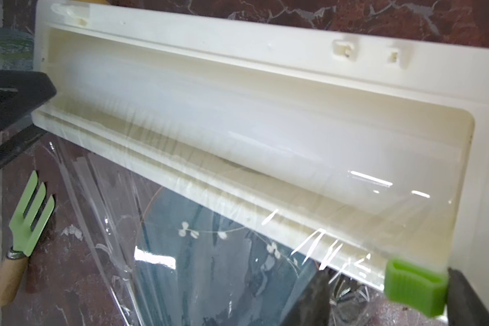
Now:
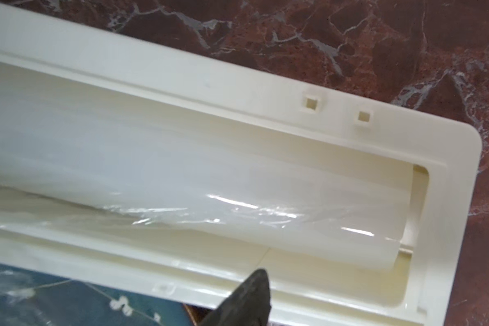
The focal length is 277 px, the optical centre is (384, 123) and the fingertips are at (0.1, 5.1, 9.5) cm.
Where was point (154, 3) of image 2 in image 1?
[281, 6]
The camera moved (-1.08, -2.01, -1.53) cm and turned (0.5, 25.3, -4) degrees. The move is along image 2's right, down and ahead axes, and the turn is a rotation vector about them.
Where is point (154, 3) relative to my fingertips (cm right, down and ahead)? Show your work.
In image 1: (281, 6)
Lens distortion: small
With the camera's turn undone = (281, 6) rotated by (-0.5, -25.3, 4) degrees = (115, -43)
Parallax in y = -43 − 3 = -46 px
Pixels from centre = -43 − 123 = -166 px
Depth = (focal length × move down − pixels from centre × move ahead) / parallax = (277 × (-2.01) − (-166) × (-1.53)) / (-46) = (-556.77 − 253.98) / (-46) = -810.75 / (-46) = 17.6 cm
Right of the camera ≈ -14.6 cm
Down from the camera ≈ -7.1 cm
From the fingertips = (right, down, depth) − fingertips = (-14.6, -7.1, 17.6) − (0.1, 5.1, 9.5) = (-14.7, -12.2, 8.1) cm
If I closed now, would that point be between the fingertips? no
